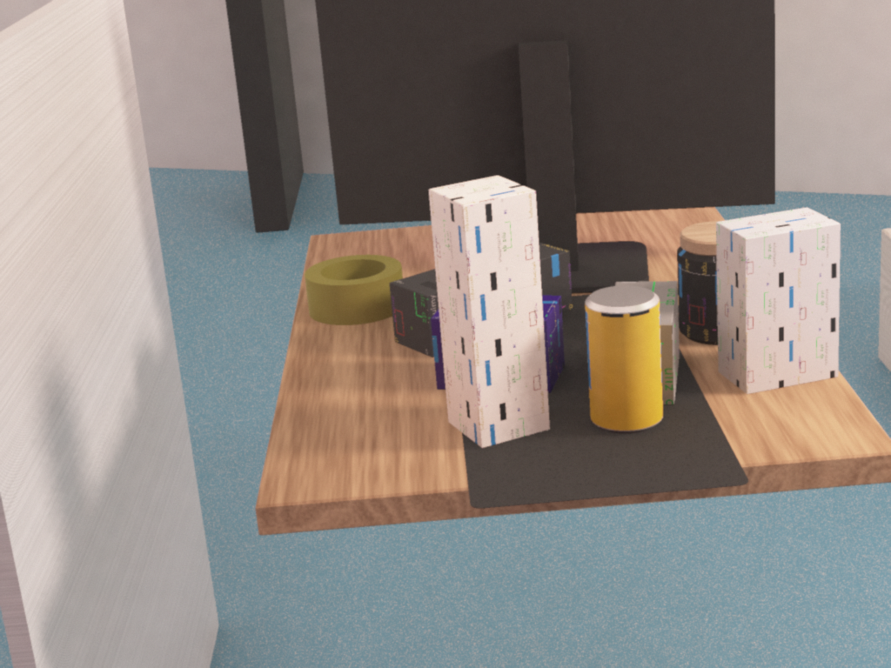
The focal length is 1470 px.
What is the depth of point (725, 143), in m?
1.70
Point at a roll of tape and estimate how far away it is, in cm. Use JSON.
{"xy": [351, 296], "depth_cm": 165.1}
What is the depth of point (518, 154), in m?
1.73
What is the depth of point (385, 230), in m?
2.01
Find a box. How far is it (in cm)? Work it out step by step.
Position in the image: (778, 299)
Opposite edges: (777, 213), (780, 387)
Apparent size = sqrt((780 - 777)**2 + (387 - 213)**2) = 174 px
Physical size ~ 16.6 cm
Distance = focal length * physical size / apparent size = 1470 * 16.6 / 174 = 140.2 cm
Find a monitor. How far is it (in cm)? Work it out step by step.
Position in the image: (552, 110)
Opposite edges: (331, 146), (774, 146)
Apparent size = 774 - 331 = 443 px
Physical size ~ 52.0 cm
Distance = focal length * physical size / apparent size = 1470 * 52.0 / 443 = 172.6 cm
